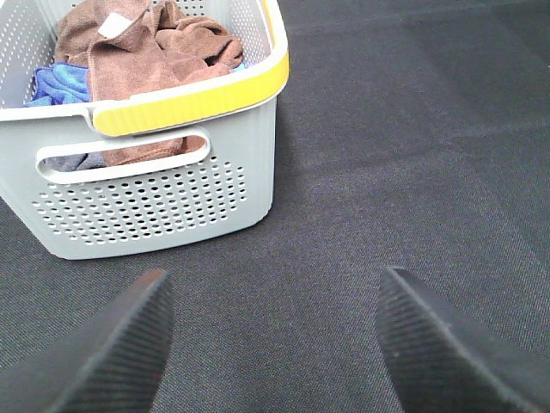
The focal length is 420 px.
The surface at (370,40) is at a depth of 67cm.
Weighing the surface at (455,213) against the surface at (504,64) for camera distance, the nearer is the surface at (455,213).
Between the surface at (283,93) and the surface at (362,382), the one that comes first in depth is the surface at (362,382).
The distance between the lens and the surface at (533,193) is 46cm.
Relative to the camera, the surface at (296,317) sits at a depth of 37cm.
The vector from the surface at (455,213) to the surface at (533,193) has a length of 9cm.
